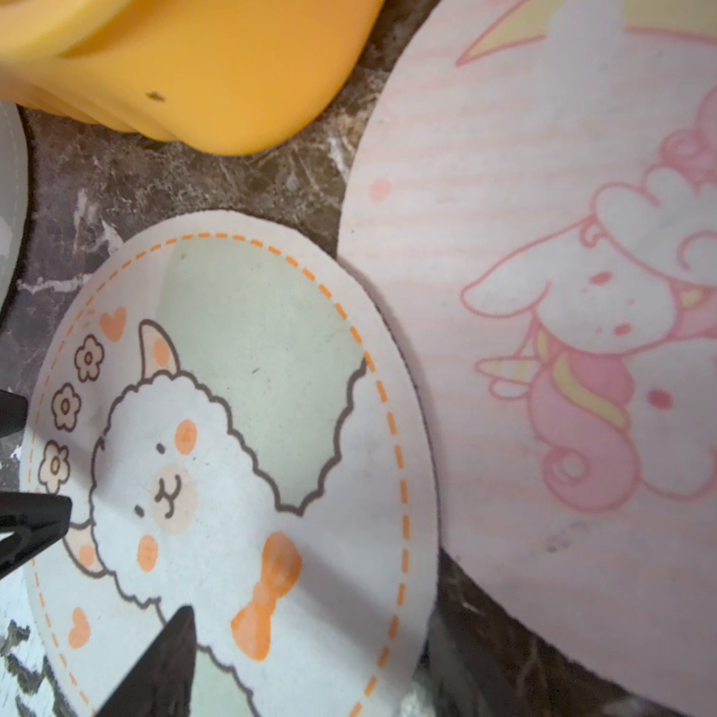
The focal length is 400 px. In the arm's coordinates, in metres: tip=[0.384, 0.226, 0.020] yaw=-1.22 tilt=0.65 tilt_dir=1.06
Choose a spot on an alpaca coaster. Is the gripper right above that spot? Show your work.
Alpaca coaster: pixel (227, 424)
Spot straight below the gripper: (350, 565)
Offset right in the picture: about -0.043 m
Offset up in the picture: about 0.032 m
Picture right, in the arm's axes = (cos(yaw), sin(yaw)) = (cos(-1.22), sin(-1.22)) = (0.344, -0.939)
Picture up, in the arm's axes = (-sin(yaw), cos(yaw)) = (0.939, 0.344)
Move = offset right * picture right + offset up * picture up = -0.043 * (0.344, -0.939) + 0.032 * (0.939, 0.344) = (0.015, 0.051) m
Target = tip + move = (0.384, 0.226) + (0.015, 0.051) = (0.399, 0.277) m
Distance to move = sqrt(0.015^2 + 0.051^2) = 0.053 m
Lined up (within 0.02 m)? 0.053 >= 0.02, so no
